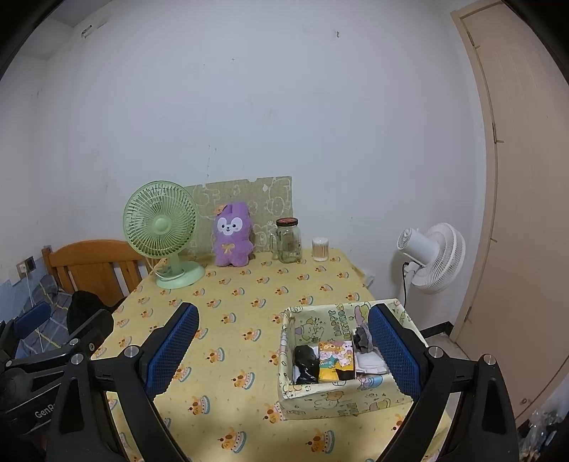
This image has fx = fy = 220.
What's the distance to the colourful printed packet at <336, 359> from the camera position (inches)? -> 10.5in.
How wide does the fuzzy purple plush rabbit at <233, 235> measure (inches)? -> I'd estimate 5.1in.
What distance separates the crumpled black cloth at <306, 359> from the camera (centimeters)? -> Depth: 29.5cm.
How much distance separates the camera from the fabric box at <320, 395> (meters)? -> I'd estimate 0.200m.
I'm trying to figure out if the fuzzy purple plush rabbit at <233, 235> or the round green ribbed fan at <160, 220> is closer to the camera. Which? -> It's the round green ribbed fan.
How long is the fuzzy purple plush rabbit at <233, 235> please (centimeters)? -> About 22.6cm, I think.
